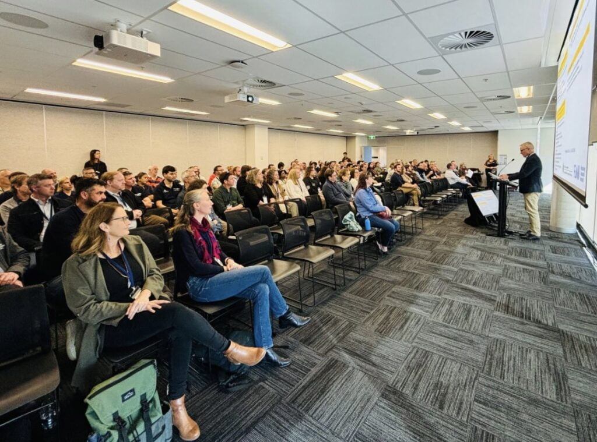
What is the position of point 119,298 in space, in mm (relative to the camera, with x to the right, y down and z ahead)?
(-1110, 480, 1909)

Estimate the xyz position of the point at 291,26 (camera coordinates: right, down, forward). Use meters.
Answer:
(-0.07, -2.09, 3.30)

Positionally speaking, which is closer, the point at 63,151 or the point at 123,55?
the point at 123,55

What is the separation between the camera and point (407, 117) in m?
10.4

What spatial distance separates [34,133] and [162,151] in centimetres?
311

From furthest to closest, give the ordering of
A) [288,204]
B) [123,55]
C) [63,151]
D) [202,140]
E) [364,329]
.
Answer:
[202,140], [63,151], [288,204], [123,55], [364,329]

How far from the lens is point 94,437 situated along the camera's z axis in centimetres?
140

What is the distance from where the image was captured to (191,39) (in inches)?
141

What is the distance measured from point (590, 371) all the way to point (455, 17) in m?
3.35

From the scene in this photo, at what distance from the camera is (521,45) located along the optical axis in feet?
13.1

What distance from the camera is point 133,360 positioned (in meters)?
2.36

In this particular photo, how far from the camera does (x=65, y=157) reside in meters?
7.68

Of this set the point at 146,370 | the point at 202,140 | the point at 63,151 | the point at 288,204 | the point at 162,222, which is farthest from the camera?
the point at 202,140

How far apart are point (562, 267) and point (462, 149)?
1398 centimetres

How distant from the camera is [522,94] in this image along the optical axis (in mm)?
6863

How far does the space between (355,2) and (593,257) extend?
15.1ft

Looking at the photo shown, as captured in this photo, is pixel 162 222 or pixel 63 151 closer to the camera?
pixel 162 222

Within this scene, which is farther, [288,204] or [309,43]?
[288,204]

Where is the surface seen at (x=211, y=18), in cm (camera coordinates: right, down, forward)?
(-89, -208, 317)

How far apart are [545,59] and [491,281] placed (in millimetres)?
3314

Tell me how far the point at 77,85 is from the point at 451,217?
8495 mm

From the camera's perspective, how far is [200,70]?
4797 millimetres

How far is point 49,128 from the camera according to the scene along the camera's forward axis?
7.35 m
